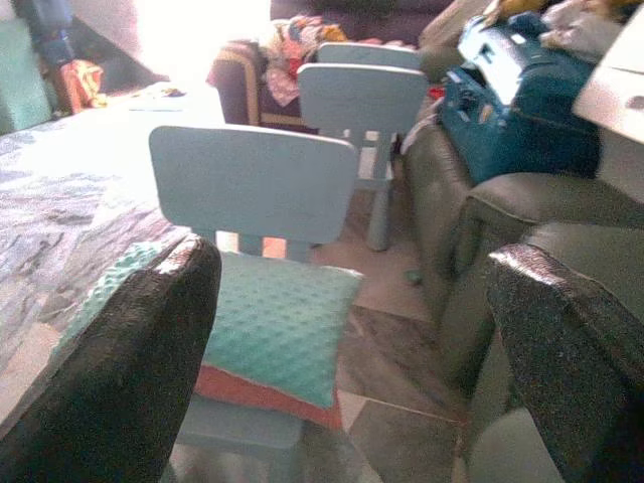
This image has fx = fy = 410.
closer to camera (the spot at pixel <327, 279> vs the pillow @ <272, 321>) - The pillow @ <272, 321>.
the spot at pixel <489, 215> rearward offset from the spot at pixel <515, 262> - 67 cm.
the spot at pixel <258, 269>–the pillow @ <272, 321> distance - 12 cm.
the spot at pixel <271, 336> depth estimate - 57 cm.
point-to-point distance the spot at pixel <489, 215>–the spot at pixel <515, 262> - 73 cm.
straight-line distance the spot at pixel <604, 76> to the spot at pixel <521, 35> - 36 cm.
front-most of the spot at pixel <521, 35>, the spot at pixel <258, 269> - The spot at pixel <258, 269>.
